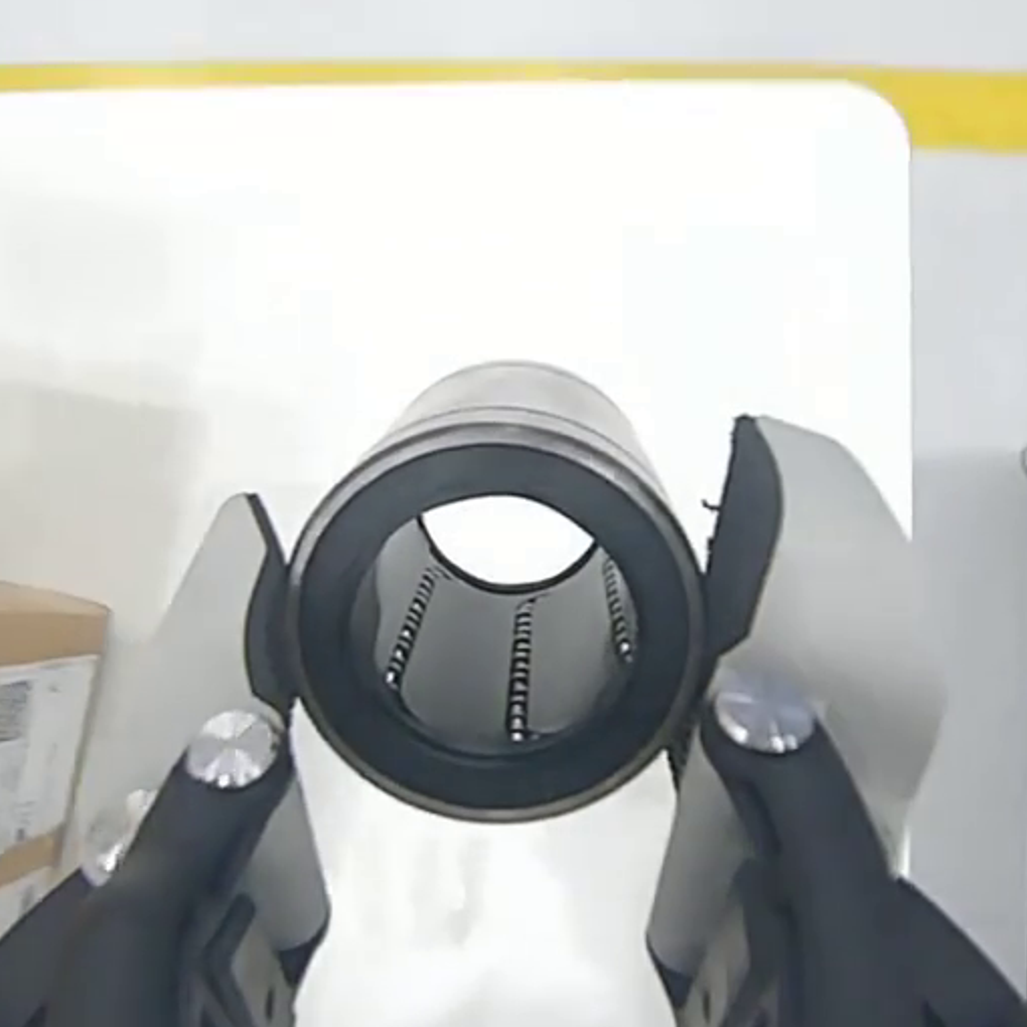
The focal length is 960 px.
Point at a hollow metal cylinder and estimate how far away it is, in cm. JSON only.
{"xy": [472, 691], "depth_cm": 12.7}
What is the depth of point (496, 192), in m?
0.436
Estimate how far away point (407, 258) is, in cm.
43.6
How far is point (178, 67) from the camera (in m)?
1.115
